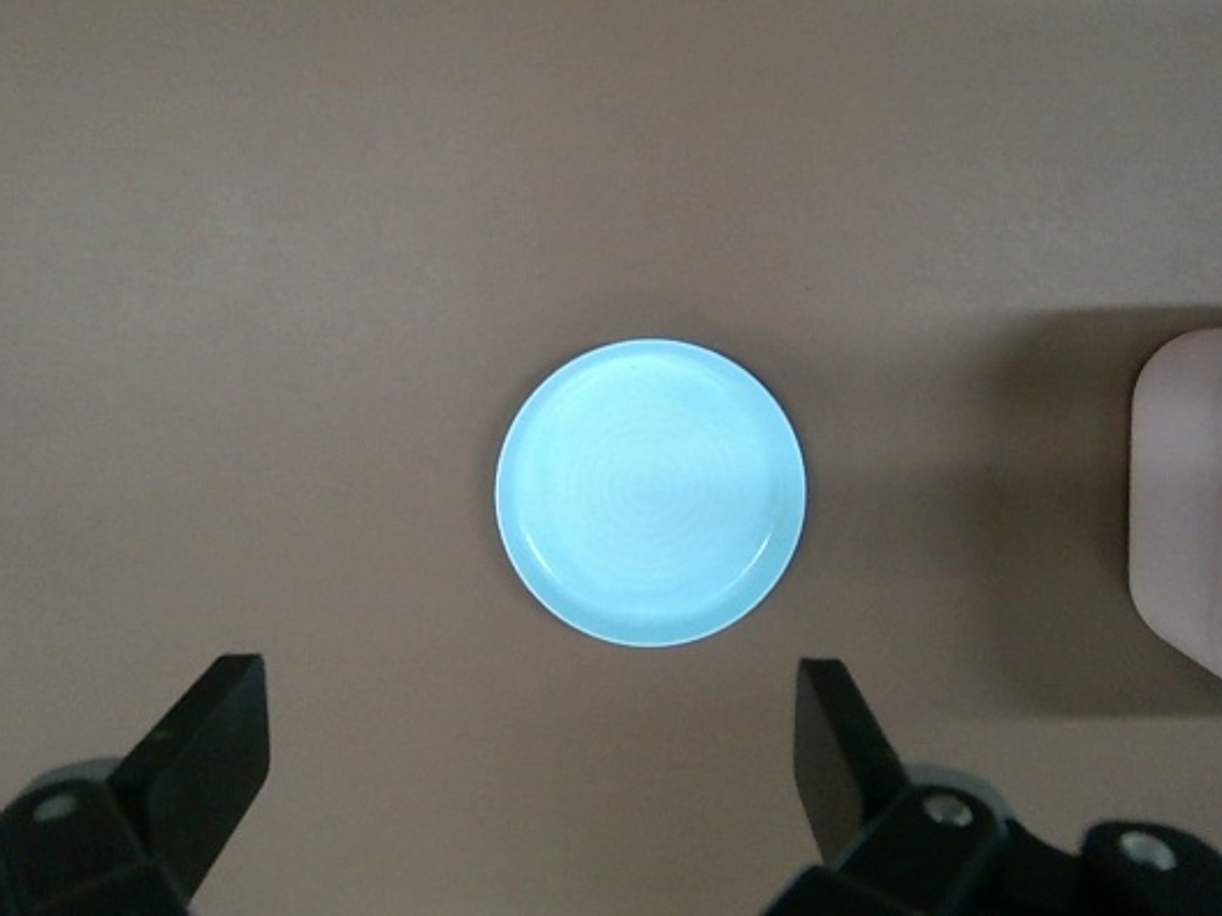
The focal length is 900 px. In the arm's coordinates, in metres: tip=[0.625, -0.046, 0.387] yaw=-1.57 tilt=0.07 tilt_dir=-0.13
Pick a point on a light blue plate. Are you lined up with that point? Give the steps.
Light blue plate: pixel (650, 495)
Where the gripper would land: (566, 460)
Offset right in the image ≈ 0.051 m
Offset up in the image ≈ -0.023 m
Image right, in the arm's axes = (cos(yaw), sin(yaw)) = (cos(-1.57), sin(-1.57)) = (0.001, -1.000)
Image up, in the arm's axes = (-sin(yaw), cos(yaw)) = (1.000, 0.001)
Move = offset right × image right + offset up × image up = 0.051 × (0.001, -1.000) + (-0.023) × (1.000, 0.001) = (-0.023, -0.051) m
Target = tip + move = (0.625, -0.046) + (-0.023, -0.051) = (0.602, -0.097) m
Distance to move = √((-0.023)² + (-0.051)²) = 0.056 m
Lined up (within 0.02 m)? 0.056 ≥ 0.02, so no
